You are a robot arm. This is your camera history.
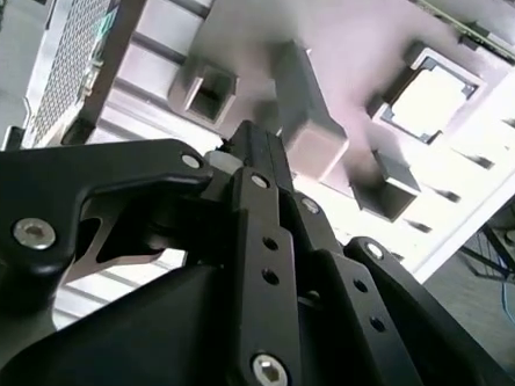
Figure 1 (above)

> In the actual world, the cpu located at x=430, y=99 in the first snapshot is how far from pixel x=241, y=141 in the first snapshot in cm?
24.2 centimeters
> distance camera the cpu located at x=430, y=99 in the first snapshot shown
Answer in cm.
34.6 centimeters
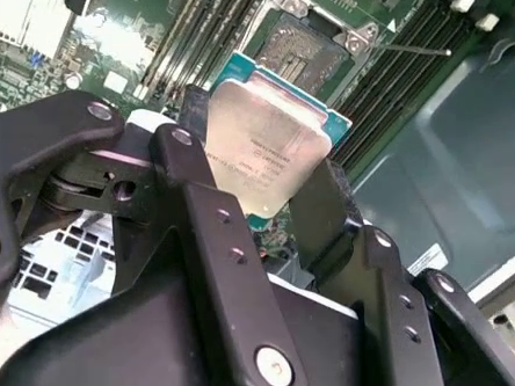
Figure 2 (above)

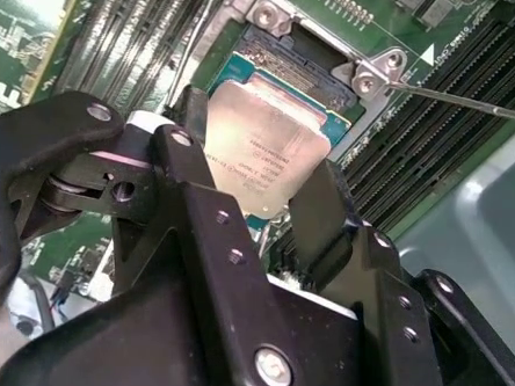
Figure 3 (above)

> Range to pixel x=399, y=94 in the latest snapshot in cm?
18.5 centimeters
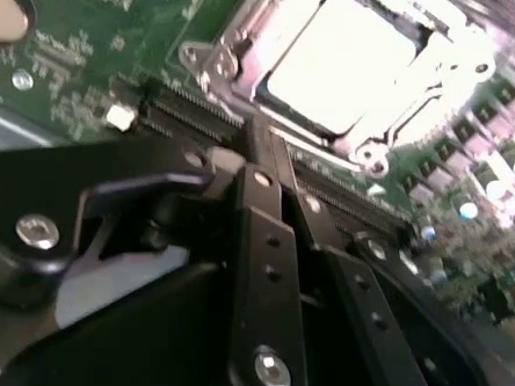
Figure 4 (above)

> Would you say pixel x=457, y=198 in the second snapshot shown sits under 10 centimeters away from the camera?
no
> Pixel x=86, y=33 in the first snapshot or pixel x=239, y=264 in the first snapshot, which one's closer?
pixel x=239, y=264 in the first snapshot
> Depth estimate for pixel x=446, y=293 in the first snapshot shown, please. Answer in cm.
164.5 centimeters
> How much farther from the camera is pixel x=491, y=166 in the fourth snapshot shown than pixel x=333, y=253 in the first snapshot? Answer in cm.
10.3 centimeters
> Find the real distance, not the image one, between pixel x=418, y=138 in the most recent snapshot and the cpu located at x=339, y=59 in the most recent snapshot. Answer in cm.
5.4 centimeters
